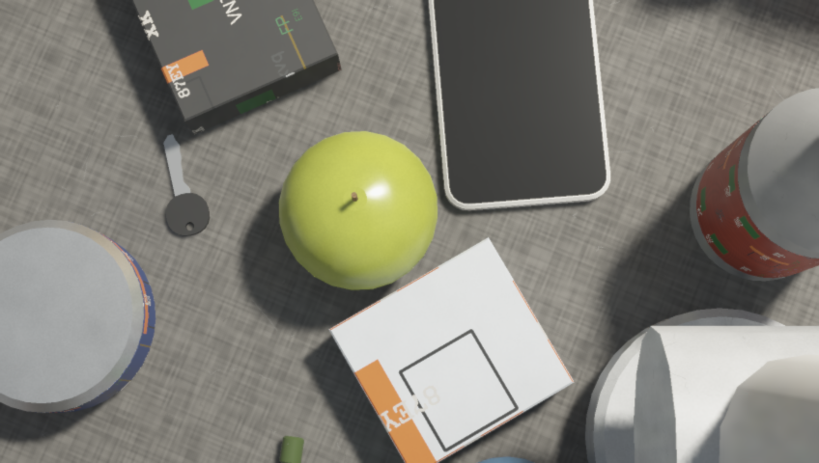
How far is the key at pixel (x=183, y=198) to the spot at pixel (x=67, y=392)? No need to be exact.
105 millimeters
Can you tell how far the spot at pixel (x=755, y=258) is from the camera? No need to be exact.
545 millimeters
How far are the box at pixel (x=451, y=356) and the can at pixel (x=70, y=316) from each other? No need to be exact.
168 millimeters
